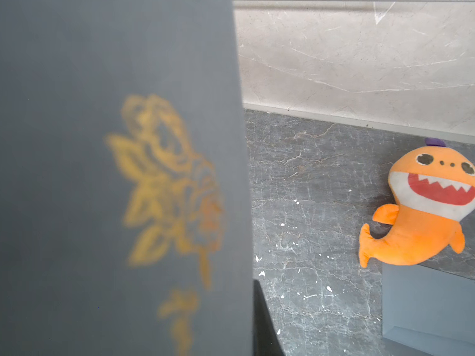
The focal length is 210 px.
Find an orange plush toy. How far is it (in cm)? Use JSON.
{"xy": [435, 182], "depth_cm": 32.2}
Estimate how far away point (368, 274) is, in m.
0.347
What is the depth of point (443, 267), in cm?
34.1
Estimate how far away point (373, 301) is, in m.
0.329
